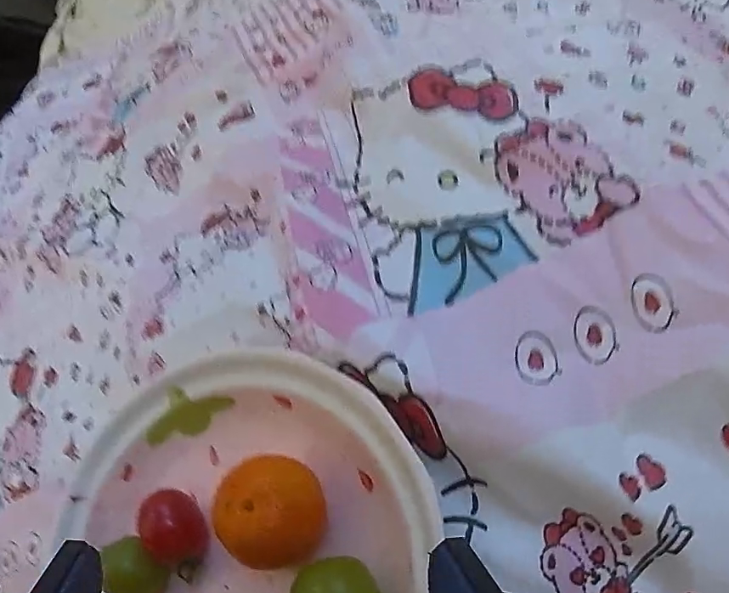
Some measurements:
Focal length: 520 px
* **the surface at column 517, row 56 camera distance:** 0.228 m.
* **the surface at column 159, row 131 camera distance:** 0.364 m.
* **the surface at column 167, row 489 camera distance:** 0.200 m.
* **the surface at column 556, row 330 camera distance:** 0.164 m.
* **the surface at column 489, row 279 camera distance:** 0.184 m.
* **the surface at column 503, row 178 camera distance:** 0.200 m.
